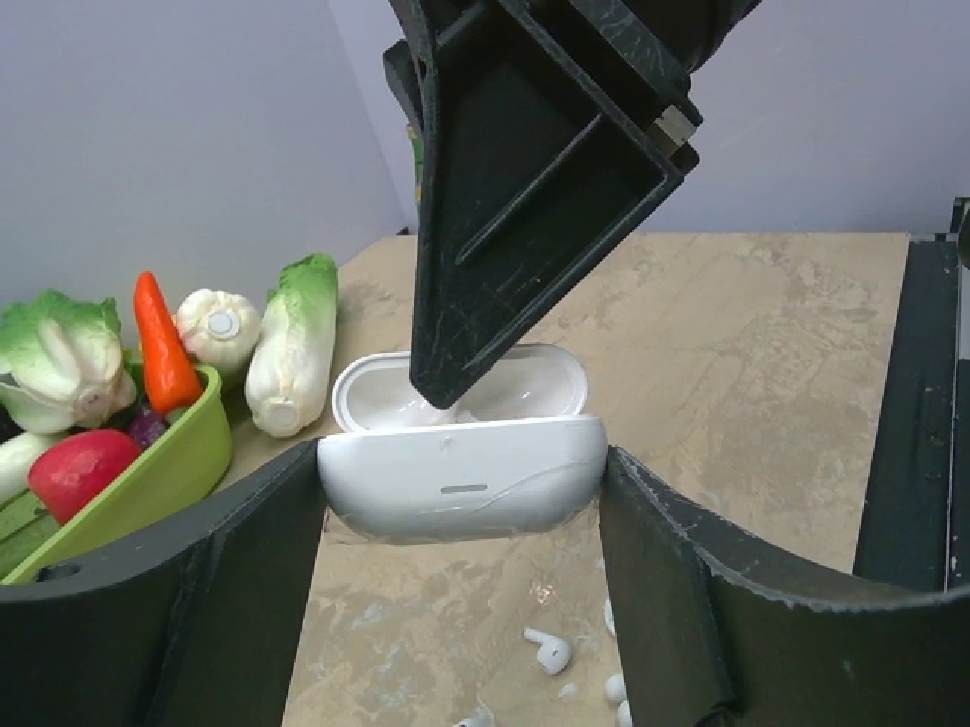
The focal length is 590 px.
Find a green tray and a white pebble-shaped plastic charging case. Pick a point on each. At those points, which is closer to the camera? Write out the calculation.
Green tray: at (187, 462), depth ≈ 46.1 cm
White pebble-shaped plastic charging case: at (506, 465), depth ≈ 12.8 cm
Compare the depths: 12.8 < 46.1
Closer: white pebble-shaped plastic charging case
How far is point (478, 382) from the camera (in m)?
0.15
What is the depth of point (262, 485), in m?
0.11
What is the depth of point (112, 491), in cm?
39.8
